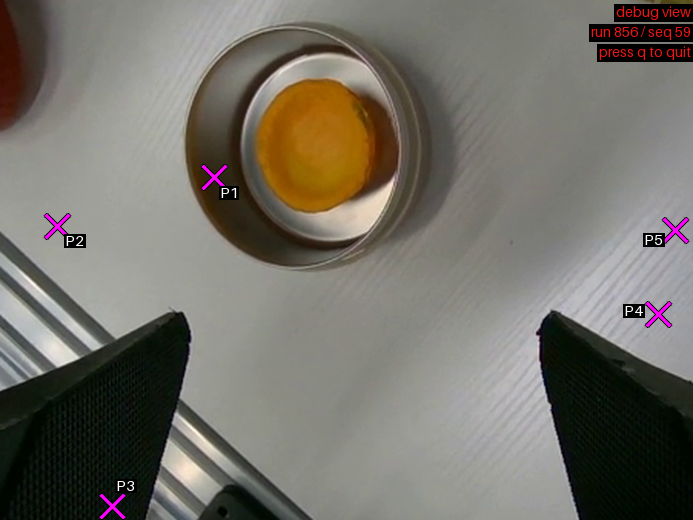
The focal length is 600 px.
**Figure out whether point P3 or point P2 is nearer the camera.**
point P3

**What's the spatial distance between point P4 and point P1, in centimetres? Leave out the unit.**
22.7

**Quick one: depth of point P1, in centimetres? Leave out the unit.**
30.6

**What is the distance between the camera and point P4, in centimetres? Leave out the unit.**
28.0

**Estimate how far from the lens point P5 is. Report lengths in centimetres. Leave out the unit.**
27.1

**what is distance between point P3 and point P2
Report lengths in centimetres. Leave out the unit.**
32.2

